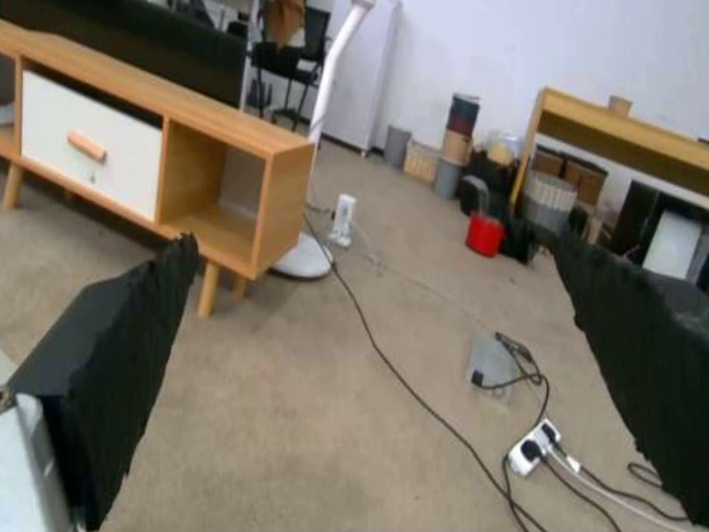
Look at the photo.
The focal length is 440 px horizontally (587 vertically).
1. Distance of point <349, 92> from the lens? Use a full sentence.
Relative to the camera, point <349, 92> sits at a depth of 3.93 m.
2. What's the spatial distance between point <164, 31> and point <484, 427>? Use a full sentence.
The actual distance between point <164, 31> and point <484, 427> is close to 1.35 m.
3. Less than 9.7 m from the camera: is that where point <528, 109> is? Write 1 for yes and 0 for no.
1
